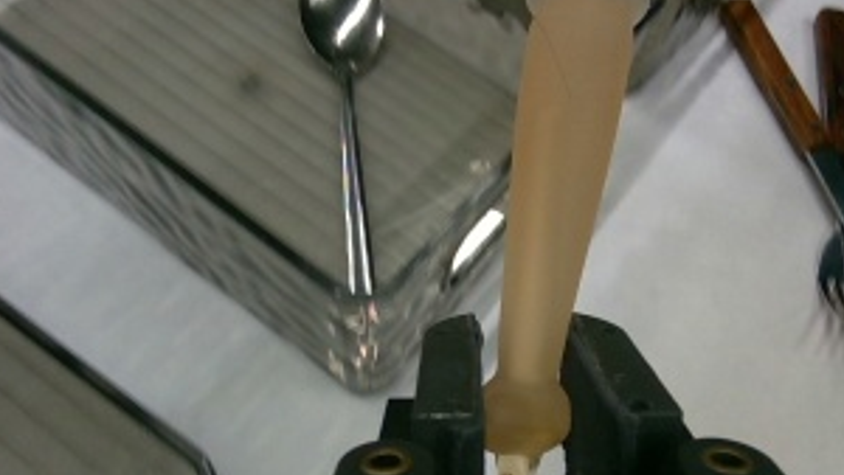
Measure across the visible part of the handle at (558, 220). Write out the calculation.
Real size ≈ 1.1 cm
Opposite edges: (510, 213), (591, 226)
Apparent size = sqrt((591 - 510)^2 + (226 - 213)^2) = 82 px
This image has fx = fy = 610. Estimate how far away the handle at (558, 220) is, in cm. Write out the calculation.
Distance = focal length * real size / apparent size = 610 * 1.1 / 82 = 8.2 cm
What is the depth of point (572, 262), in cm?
8.5
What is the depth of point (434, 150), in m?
0.25
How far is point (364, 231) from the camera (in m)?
0.23
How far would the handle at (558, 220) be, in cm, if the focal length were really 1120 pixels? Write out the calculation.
Distance = focal length * real size / apparent size = 1120 * 1.1 / 82 = 15.0 cm
